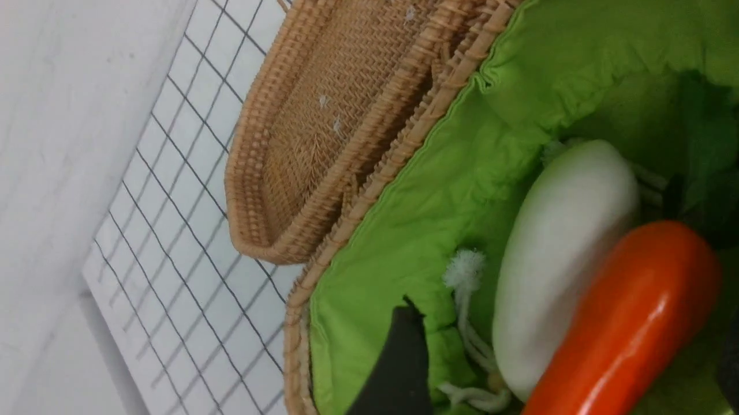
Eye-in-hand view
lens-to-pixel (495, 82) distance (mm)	194
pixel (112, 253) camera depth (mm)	653
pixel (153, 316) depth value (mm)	595
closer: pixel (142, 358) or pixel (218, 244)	pixel (218, 244)
